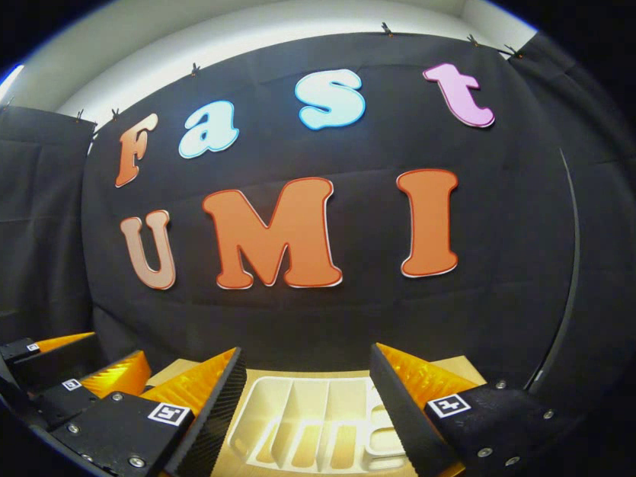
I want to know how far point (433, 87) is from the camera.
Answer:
49.2 cm.
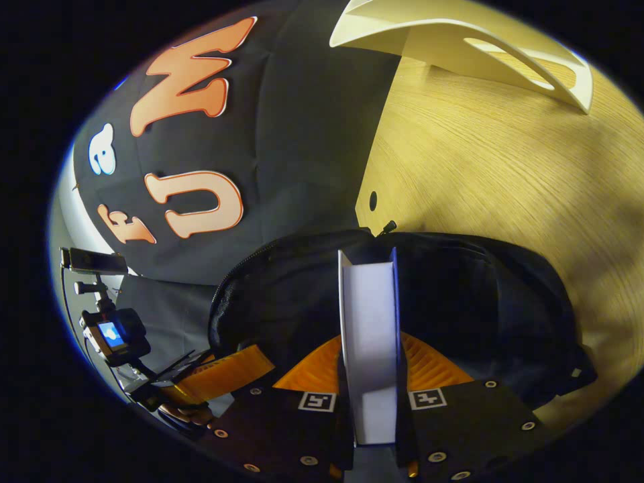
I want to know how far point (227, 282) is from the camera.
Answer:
18.4 cm.
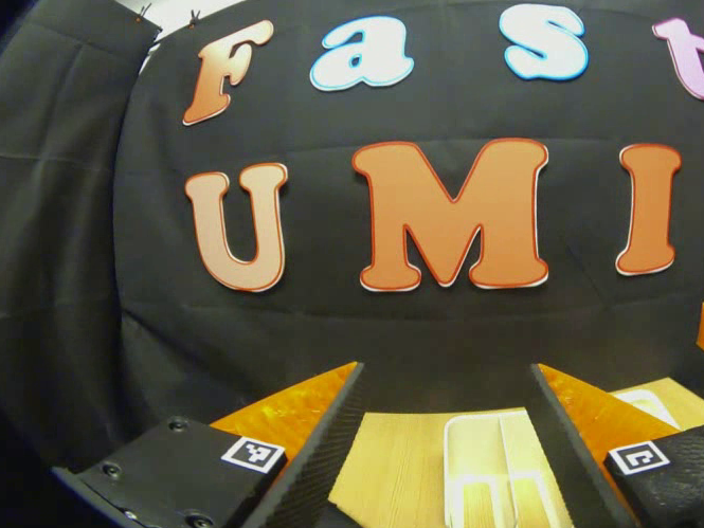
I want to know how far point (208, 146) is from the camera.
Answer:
75.9 cm.
